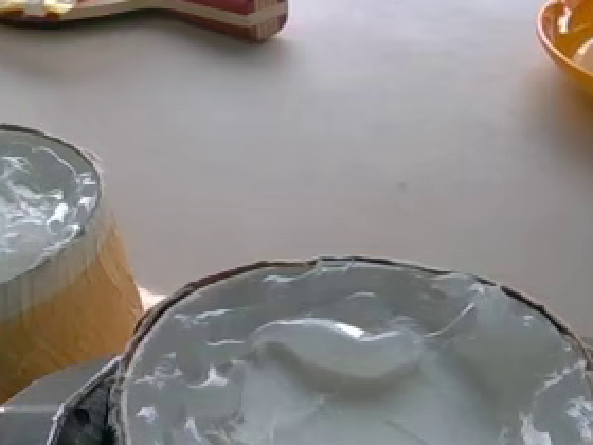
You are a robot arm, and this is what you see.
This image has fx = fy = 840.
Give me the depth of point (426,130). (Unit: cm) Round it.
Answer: 36 centimetres
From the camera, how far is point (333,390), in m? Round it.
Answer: 0.09 metres
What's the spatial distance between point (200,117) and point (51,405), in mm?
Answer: 298 millimetres
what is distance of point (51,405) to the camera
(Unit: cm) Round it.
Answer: 8 centimetres
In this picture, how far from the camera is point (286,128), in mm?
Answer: 362 millimetres
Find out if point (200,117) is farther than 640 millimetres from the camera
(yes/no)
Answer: no
